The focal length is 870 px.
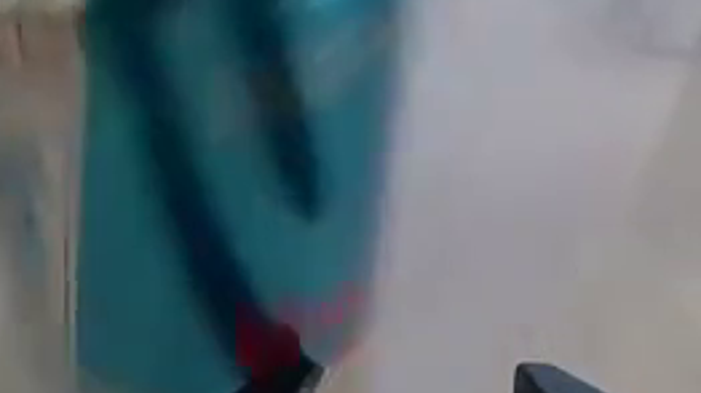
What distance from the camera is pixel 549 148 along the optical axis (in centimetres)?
23.4

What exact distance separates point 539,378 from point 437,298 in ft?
0.334

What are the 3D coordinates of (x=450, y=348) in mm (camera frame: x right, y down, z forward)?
(22, 34, 192)

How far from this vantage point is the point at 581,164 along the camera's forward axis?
230mm

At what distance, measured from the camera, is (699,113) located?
0.804ft

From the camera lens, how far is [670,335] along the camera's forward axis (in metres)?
0.197

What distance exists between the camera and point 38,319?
192mm

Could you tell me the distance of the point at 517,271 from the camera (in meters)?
0.207

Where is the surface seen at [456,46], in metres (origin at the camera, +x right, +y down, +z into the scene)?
(0.031, -0.044, 0.259)

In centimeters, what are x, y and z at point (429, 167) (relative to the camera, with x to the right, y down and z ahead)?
(2.0, -0.7, 22.7)

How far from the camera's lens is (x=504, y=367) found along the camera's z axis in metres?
0.189

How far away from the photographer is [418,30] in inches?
10.37

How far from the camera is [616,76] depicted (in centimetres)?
25.4
